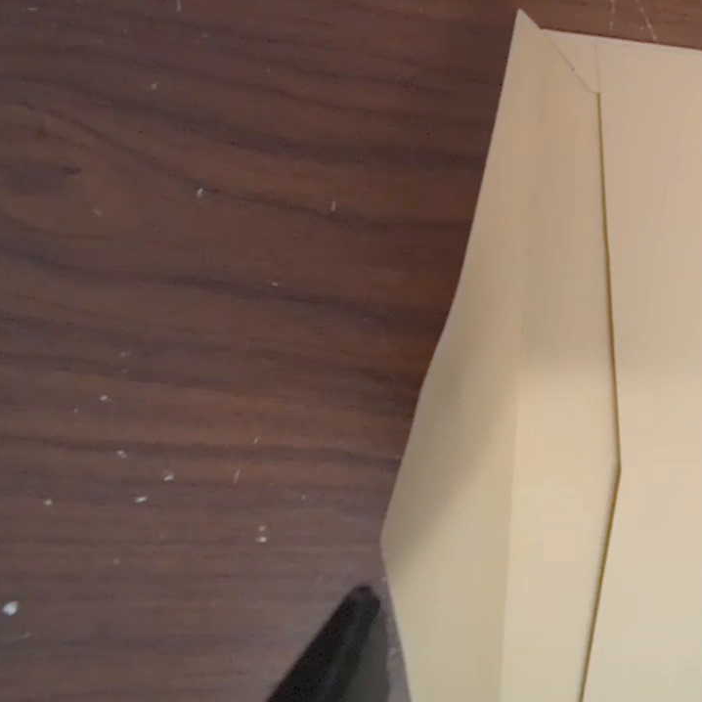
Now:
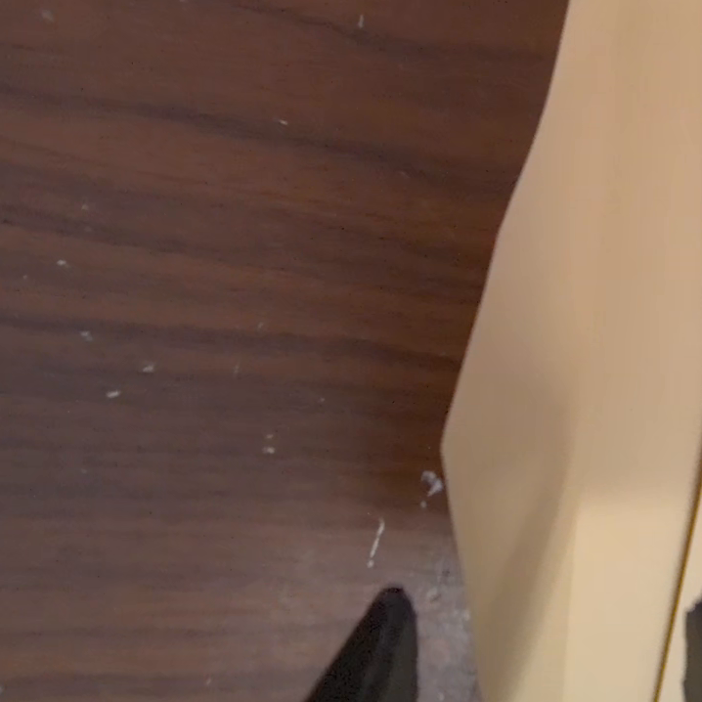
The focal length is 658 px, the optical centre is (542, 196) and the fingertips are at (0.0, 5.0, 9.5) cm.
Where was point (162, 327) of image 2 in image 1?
[180, 445]
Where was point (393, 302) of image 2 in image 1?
[359, 418]
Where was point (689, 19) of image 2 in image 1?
[582, 193]
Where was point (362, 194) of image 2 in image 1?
[334, 335]
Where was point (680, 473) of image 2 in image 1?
[588, 546]
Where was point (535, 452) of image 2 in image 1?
[471, 532]
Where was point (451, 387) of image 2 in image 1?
[393, 482]
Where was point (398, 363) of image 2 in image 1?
[363, 466]
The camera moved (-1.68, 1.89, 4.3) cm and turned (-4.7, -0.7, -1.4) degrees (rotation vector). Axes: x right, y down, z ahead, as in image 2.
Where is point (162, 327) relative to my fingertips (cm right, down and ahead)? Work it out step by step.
Match in image 1: (180, 445)
Lens distortion: small, but non-square pixels can throw off triangulation
Estimated depth ≈ 12.5 cm
Right of the camera ≈ -7.2 cm
Down from the camera ≈ 2.3 cm
Offset = (right, down, depth) - fingertips = (-7.2, 2.3, 12.5) - (0.0, 5.0, 9.5) = (-7.2, -2.7, 3.0) cm
Between the fingers? no
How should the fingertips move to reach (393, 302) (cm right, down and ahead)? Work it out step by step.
Match in image 1: (359, 418)
Lens distortion: small, but non-square pixels can throw off triangulation
Estimated depth ≈ 13.0 cm
Right of the camera = (x - centre x) * depth / focal length = (393 - 542) * 13.0 / 658 = -2.9 cm
Down from the camera = (y - centre y) * depth / focal length = (302 - 196) * 13.0 / 658 = 2.1 cm
Offset = (right, down, depth) - fingertips = (-2.9, 2.1, 13.0) - (0.0, 5.0, 9.5) = (-2.9, -2.9, 3.5) cm
Between the fingers? no
